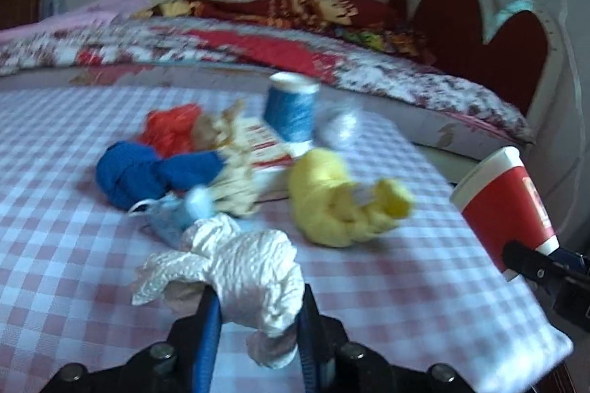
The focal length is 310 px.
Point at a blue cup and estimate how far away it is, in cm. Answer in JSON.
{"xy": [293, 111], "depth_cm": 31.7}
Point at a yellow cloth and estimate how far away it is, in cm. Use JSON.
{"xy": [335, 206], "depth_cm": 21.4}
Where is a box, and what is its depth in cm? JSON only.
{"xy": [266, 146], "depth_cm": 28.6}
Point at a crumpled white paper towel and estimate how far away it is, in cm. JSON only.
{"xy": [241, 270], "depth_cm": 11.4}
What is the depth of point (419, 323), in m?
0.183
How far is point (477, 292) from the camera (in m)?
0.210
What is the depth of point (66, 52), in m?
0.472
